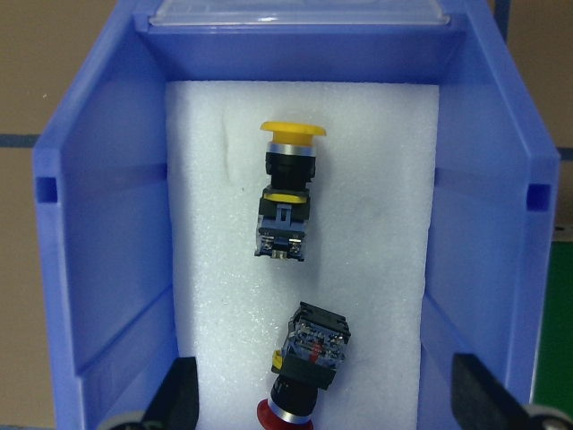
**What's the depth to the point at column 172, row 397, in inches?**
Around 4.7 inches.

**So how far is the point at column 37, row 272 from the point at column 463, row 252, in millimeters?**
About 303 millimeters apart.

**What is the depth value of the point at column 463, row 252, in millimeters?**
Looks like 213 millimeters.

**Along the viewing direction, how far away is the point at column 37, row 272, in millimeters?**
About 319 millimeters.

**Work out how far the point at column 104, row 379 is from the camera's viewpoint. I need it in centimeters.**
Its depth is about 19.9 centimeters.

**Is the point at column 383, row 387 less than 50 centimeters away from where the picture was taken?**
yes

